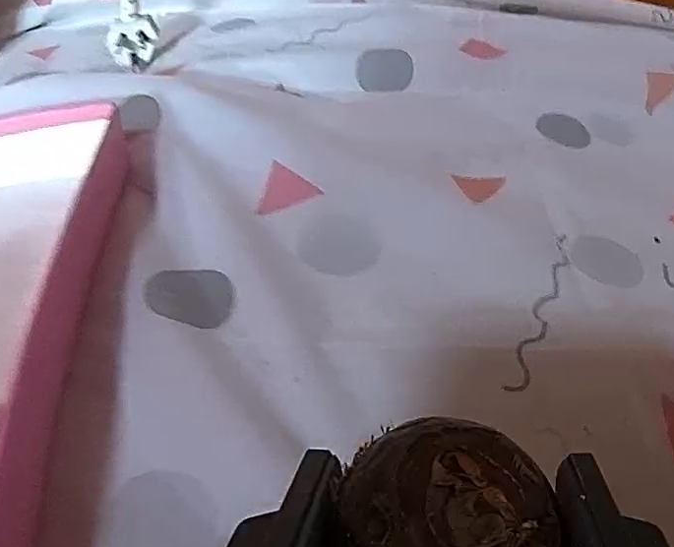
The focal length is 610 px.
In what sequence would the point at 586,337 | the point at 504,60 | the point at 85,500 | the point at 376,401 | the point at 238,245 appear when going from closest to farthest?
the point at 85,500 < the point at 376,401 < the point at 586,337 < the point at 238,245 < the point at 504,60

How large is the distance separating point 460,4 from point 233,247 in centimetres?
30.9

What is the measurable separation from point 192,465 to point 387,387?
0.194 feet

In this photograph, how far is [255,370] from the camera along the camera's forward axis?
17.2cm

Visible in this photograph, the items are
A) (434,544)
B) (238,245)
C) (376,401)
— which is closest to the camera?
(434,544)

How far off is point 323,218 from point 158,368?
0.288 ft

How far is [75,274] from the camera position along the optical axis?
0.180 meters

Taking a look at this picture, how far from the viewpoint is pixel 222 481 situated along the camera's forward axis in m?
0.145

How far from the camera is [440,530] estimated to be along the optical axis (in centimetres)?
9.5

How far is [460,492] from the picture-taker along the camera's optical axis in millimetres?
99

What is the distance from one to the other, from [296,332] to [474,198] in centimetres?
10.2

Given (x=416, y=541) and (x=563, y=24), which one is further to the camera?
(x=563, y=24)

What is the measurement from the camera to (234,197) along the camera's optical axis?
0.235 meters

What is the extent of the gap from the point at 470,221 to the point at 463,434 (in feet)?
0.444

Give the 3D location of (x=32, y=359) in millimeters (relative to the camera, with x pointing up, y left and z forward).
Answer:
(-21, 80, 142)

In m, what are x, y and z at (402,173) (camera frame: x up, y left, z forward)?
(0.042, -0.027, 0.252)

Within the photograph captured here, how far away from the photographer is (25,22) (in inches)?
16.02

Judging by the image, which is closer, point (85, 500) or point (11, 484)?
point (11, 484)

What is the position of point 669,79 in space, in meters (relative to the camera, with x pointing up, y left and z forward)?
(0.118, -0.190, 0.303)

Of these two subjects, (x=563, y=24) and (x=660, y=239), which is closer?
(x=660, y=239)

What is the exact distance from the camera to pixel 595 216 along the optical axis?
9.41 inches

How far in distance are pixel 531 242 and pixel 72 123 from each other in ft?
0.639

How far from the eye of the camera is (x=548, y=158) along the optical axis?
0.271m
